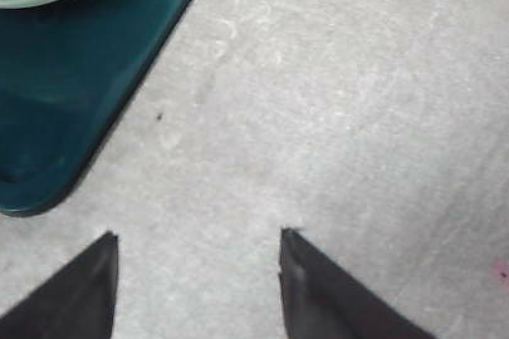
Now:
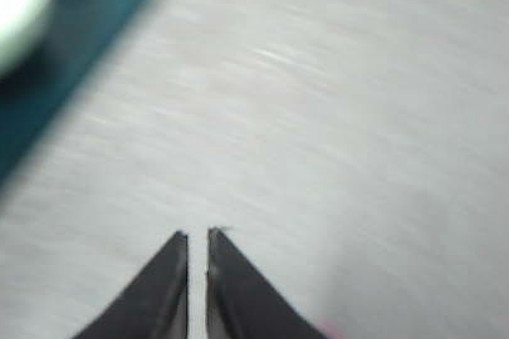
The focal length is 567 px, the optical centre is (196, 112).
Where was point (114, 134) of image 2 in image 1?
[240, 38]
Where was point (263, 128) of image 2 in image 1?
[411, 24]
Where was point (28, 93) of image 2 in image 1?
out of view
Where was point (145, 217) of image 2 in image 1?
[281, 132]
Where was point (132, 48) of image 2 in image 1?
out of view
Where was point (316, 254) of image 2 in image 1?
[478, 172]
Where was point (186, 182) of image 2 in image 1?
[324, 91]
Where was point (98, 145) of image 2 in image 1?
[223, 50]
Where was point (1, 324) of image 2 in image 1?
[144, 244]
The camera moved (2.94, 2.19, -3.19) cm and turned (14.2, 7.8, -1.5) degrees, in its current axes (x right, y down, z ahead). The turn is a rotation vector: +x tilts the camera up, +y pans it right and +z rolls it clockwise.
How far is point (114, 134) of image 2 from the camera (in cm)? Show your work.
Match in image 1: (240, 38)
Lens distortion: small
Without the rotation = (240, 38) rotated by (-14.2, -7.8, 1.5) degrees = (162, 180)
Shift in x = 162 − 114 = 48 px
Pixels from centre = 162 − 196 = -34 px
Depth = (focal length × move right − pixels from centre × move ahead) ÷ shift = (567 × 2.94 − (-34) × (-3.19)) ÷ 48 = (1666.98 − 108.46) ÷ 48 = 1558.52 ÷ 48 = 32.5 cm
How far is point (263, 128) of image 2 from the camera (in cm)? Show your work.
Match in image 1: (411, 24)
Lens distortion: small
Without the rotation = (411, 24) rotated by (-14.2, -7.8, 1.5) degrees = (326, 171)
Shift in x = 326 − 263 = 63 px
Pixels from centre = 326 − 196 = 130 px
Depth = (focal length × move right − pixels from centre × move ahead) ÷ shift = (567 × 2.94 − 130 × (-3.19)) ÷ 63 = (1666.98 − (-414.7)) ÷ 63 = 2081.68 ÷ 63 = 33.0 cm
